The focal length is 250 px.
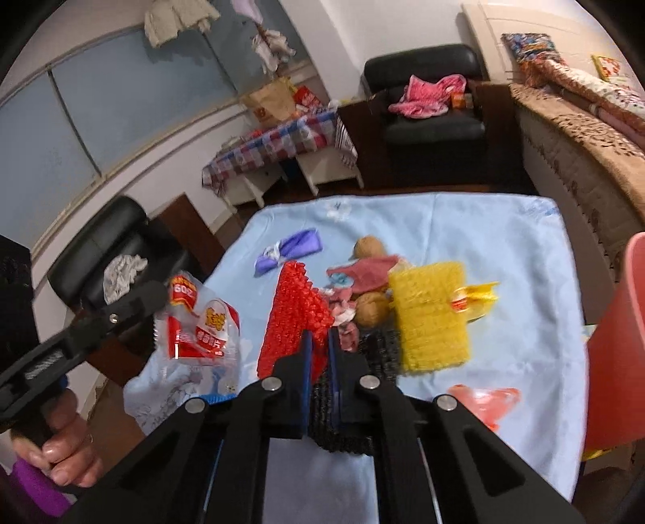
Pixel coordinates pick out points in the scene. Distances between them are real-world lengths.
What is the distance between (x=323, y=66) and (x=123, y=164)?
161.6 cm

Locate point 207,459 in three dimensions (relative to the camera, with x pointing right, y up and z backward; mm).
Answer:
(-33, -54, -52)

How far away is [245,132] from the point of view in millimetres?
2075

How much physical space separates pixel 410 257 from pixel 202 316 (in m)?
0.218

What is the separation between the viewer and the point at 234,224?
6.340 feet

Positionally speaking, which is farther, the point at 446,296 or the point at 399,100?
the point at 399,100

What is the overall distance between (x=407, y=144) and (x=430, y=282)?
1.156 meters

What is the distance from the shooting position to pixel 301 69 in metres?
1.502

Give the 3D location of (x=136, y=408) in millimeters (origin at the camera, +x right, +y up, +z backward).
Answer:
(-271, -196, -247)

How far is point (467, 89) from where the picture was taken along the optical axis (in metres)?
0.925

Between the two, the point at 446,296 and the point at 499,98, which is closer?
the point at 446,296

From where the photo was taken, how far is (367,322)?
0.208 m

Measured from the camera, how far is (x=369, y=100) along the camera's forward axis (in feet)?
3.312

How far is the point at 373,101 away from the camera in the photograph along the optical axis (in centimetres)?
104.4

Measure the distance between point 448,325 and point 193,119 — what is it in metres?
2.291

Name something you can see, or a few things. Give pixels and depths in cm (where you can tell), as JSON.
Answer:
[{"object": "yellow foam net", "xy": [431, 315]}, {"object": "orange-red wrapper", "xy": [484, 403], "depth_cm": 11.0}, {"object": "pink wrapper", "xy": [371, 272], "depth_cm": 22.3}, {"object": "black foam net", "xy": [383, 351]}, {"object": "red foam net", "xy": [292, 315]}, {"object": "light blue cloth", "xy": [504, 250], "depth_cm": 21.1}]

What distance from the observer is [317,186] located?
167.9cm

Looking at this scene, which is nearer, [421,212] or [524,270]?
[524,270]
